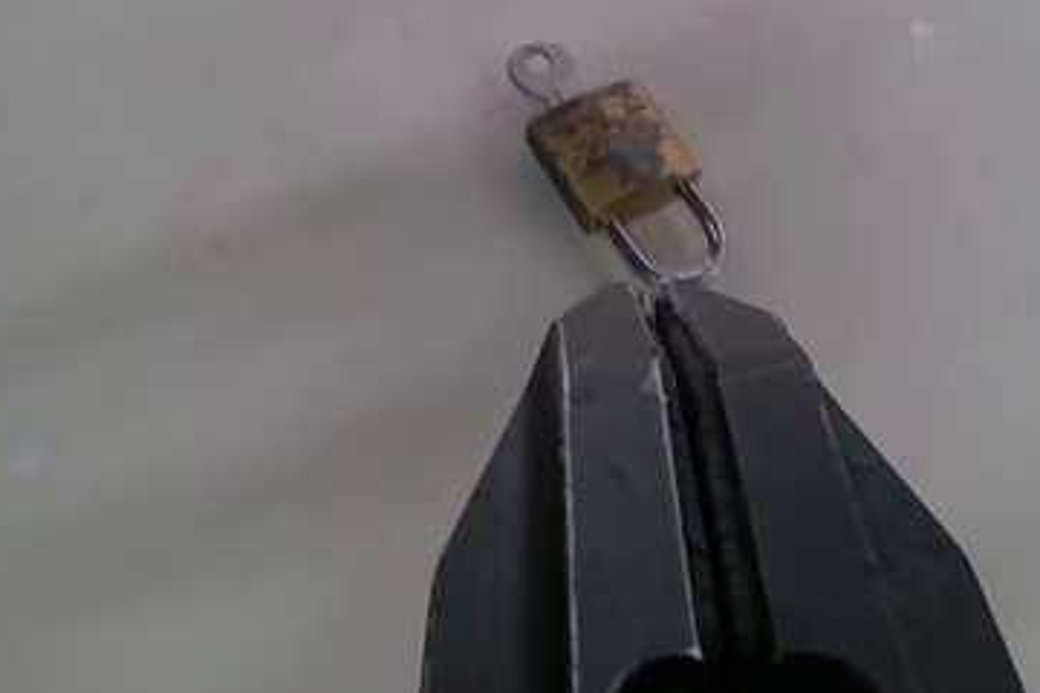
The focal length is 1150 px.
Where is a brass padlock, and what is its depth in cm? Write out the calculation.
Location: (611, 154)
Endpoints: (561, 196), (667, 127)
Span in pixels = √((667 - 561)² + (196 - 127)²) = 126 px
Actual span ≈ 2.4 cm
Distance from the camera = focal length · actual span / span in pixels = 1150 · 2.4 / 126 = 21.9 cm
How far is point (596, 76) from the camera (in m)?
0.232
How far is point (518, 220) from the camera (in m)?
0.212
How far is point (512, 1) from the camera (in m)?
0.239
